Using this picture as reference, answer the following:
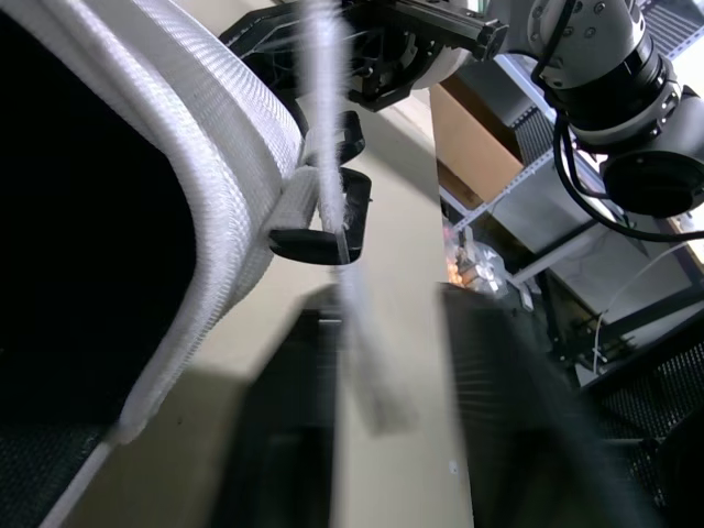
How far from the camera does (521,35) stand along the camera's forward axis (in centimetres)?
23.4

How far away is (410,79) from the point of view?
17.7 centimetres

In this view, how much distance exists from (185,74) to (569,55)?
23.5 cm

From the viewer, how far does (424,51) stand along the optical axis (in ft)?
0.551

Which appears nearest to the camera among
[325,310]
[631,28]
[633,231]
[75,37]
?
[75,37]

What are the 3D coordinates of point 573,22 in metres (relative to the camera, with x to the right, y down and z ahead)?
(0.114, -0.125, 0.221)

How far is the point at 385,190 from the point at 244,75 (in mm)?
157

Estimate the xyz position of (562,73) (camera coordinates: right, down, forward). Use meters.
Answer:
(0.120, -0.109, 0.244)

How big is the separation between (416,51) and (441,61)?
11mm

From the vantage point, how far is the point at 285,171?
90 mm

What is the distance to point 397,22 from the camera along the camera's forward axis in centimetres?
15.8

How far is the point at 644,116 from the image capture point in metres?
0.250

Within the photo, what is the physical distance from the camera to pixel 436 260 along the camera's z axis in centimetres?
24.0

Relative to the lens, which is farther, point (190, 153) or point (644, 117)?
point (644, 117)

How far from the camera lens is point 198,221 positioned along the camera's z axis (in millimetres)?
65
